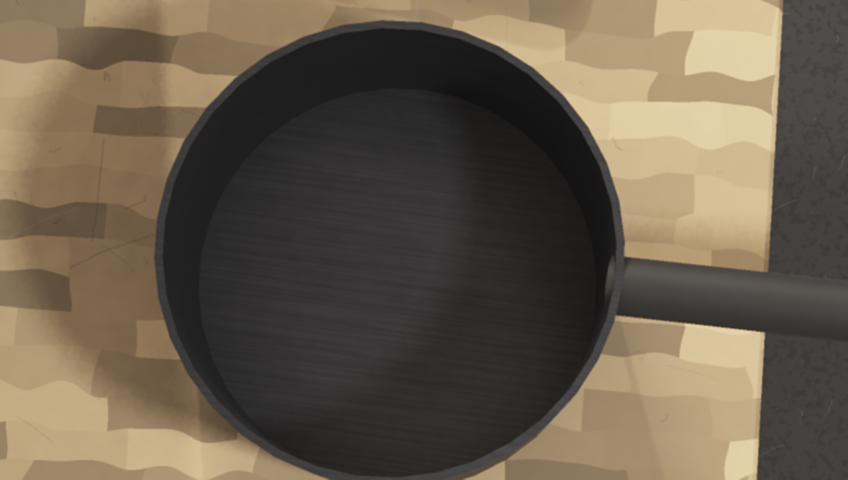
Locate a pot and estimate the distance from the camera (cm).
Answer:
(415, 256), 93.4 cm

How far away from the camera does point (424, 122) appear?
94.3cm

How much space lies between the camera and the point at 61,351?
0.936 m

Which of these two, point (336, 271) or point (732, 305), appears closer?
point (732, 305)

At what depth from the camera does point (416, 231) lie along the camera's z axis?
936 mm

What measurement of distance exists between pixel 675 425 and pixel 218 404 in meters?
0.196

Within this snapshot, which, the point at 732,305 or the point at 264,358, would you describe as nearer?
the point at 732,305

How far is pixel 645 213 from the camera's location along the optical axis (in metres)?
0.939

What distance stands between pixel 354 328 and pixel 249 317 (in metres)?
0.042

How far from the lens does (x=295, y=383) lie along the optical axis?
0.928 meters

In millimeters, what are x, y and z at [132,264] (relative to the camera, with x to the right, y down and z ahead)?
(-117, 10, 940)

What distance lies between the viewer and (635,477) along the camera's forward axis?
923mm

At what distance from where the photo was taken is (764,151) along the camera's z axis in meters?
0.942

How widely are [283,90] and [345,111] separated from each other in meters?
0.051

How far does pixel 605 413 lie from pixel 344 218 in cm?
13.0

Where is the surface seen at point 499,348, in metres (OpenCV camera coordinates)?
(0.030, 0.043, 0.928)

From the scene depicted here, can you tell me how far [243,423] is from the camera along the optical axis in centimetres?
84.7
